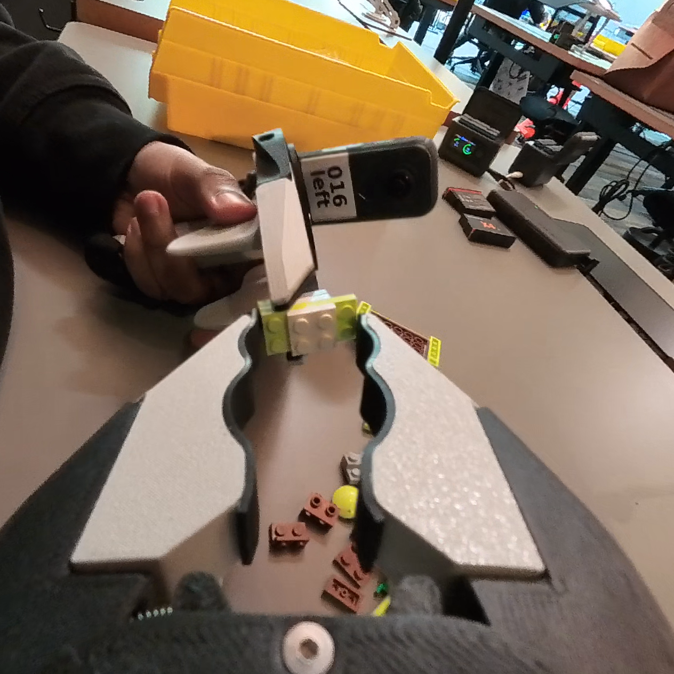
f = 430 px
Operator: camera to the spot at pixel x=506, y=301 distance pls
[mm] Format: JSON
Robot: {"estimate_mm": 414}
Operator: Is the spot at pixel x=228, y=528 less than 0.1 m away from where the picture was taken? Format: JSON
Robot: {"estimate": true}
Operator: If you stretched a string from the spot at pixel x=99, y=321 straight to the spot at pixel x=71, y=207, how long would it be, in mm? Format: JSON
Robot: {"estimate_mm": 87}
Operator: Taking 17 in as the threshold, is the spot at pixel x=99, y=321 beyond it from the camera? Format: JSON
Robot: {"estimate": false}
